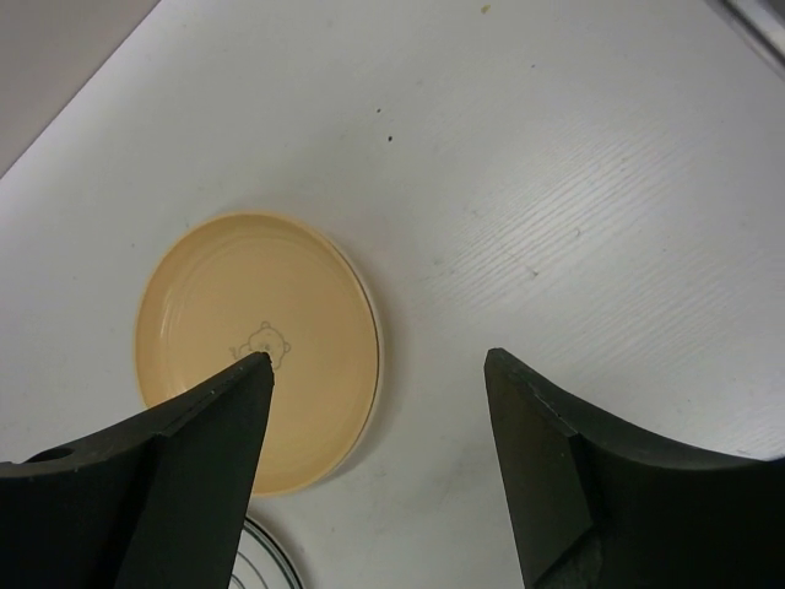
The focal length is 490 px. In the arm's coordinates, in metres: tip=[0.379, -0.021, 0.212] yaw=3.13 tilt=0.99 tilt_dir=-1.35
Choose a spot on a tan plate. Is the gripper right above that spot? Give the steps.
Tan plate: at (247, 307)
Where the gripper would land: (482, 344)
Gap right in the image ≈ -0.178 m
Gap up in the image ≈ 0.030 m
Image right, in the arm's axes = (cos(yaw), sin(yaw)) = (cos(3.13), sin(3.13)) = (-1.000, 0.012)
Image up, in the arm's axes = (-sin(yaw), cos(yaw)) = (-0.012, -1.000)
Move = gap right · image right + gap up · image up = -0.178 · (-1.000, 0.012) + 0.030 · (-0.012, -1.000) = (0.178, -0.032) m
Goal = tip + move = (0.379, -0.021) + (0.178, -0.032) = (0.557, -0.053) m
Distance to move = √(0.178² + (-0.032)²) = 0.181 m
Lined up (within 0.02 m)? 0.181 ≥ 0.02, so no
